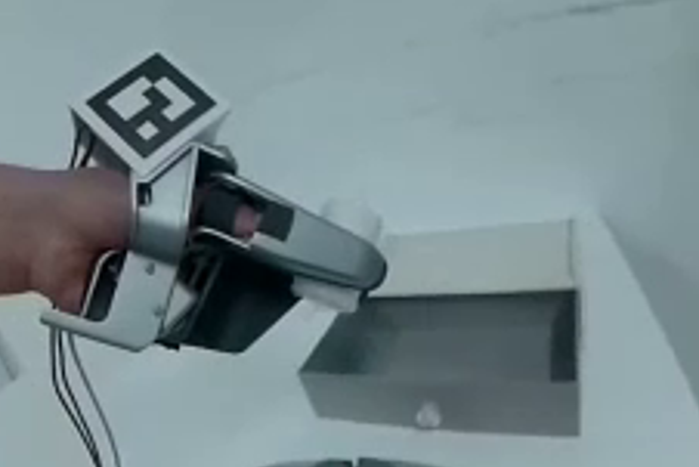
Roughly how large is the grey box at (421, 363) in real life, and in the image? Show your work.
Real size: about 20.6 cm
Edge pixels: (307, 363), (576, 363)
Size in the image = 576 - 307 = 269 px
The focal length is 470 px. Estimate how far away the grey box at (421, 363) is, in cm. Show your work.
Distance from the camera = focal length * real size / size in the image = 470 * 20.6 / 269 = 36.0 cm
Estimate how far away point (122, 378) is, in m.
0.500
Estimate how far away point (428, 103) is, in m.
0.639
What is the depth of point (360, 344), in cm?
41.9
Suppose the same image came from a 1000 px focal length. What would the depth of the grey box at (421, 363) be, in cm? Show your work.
Distance from the camera = focal length * real size / size in the image = 1000 * 20.6 / 269 = 76.6 cm
